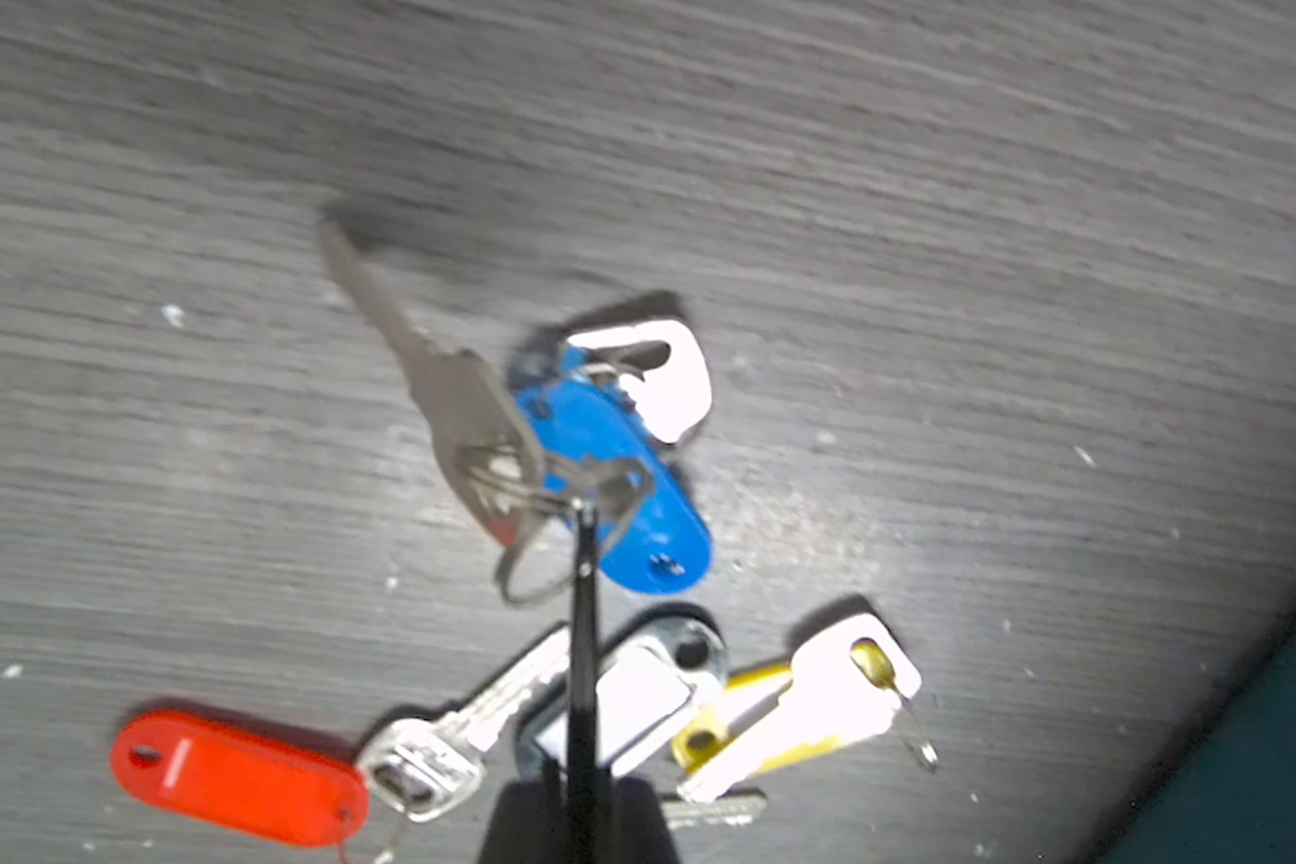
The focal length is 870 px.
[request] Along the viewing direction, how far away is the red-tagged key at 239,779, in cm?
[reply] Somewhere near 16.4 centimetres.
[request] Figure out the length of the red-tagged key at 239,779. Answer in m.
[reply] 0.049 metres, roughly.
